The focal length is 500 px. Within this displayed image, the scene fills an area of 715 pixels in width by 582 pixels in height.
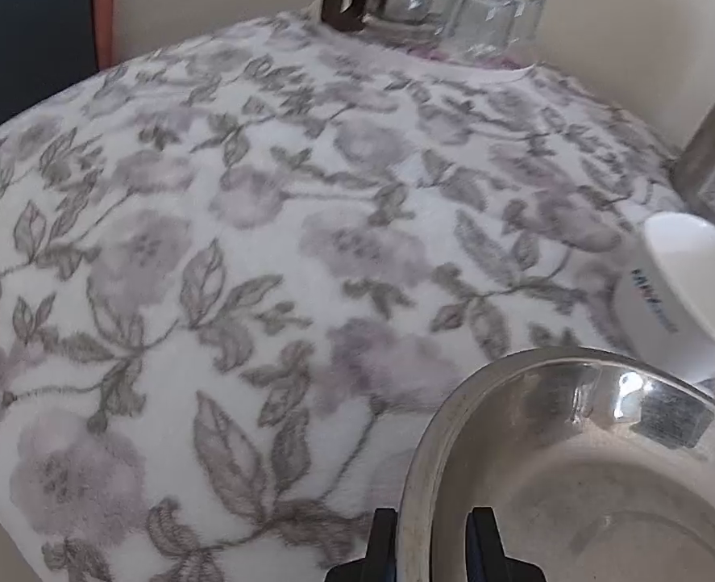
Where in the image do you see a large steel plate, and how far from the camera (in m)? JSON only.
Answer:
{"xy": [656, 567], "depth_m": 0.142}

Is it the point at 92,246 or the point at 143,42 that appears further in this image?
the point at 143,42

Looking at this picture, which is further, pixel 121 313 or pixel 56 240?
pixel 56 240

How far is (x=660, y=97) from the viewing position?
1.670ft

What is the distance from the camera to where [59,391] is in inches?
8.05

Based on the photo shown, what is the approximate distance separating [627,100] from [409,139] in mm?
369

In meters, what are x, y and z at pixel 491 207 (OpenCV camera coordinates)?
(0.089, -0.059, 0.326)

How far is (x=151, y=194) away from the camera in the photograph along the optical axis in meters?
0.297

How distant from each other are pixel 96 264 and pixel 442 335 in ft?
0.650

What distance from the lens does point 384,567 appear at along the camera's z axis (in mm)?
88

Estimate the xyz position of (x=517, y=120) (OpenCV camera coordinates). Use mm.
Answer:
(143, -167, 434)

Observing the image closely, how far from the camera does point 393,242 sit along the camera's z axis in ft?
0.959

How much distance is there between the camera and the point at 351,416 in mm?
216

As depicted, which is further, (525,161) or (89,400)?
(525,161)

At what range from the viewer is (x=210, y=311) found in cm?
24.4

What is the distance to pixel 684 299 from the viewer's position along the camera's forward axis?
0.216 meters

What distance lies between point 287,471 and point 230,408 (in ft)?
0.129

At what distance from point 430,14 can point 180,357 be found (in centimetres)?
45.1
